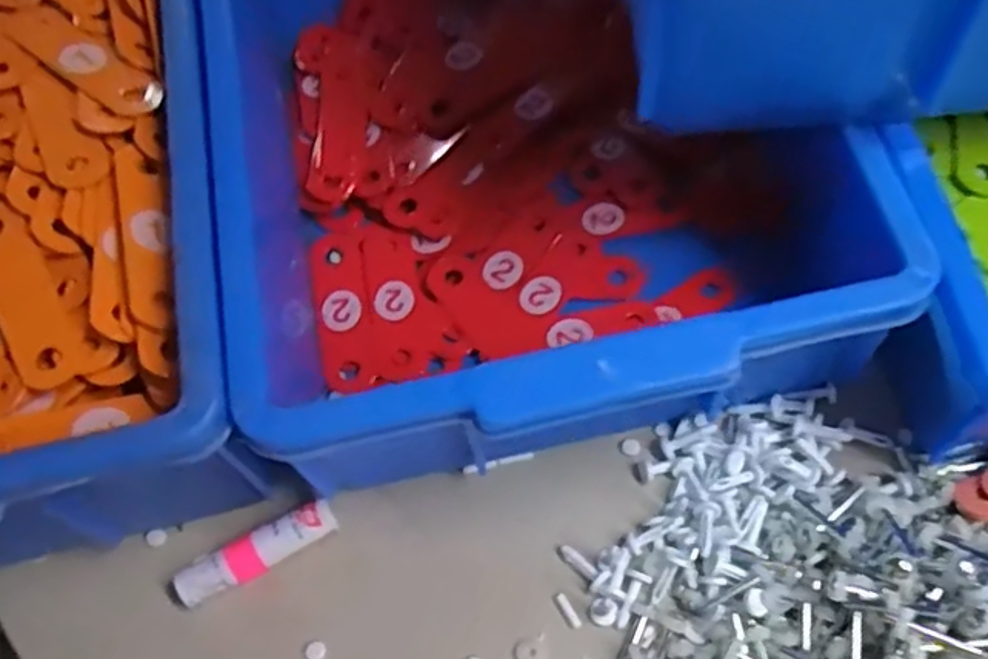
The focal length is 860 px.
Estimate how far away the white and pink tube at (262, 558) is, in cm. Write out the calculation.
Edge pixels: (172, 599), (332, 512)
Actual size ~ 7.4 cm
Apparent size = sqrt((332 - 172)**2 + (599 - 512)**2) = 182 px
Depth = focal length * actual size / apparent size = 860 * 7.4 / 182 = 35.0 cm
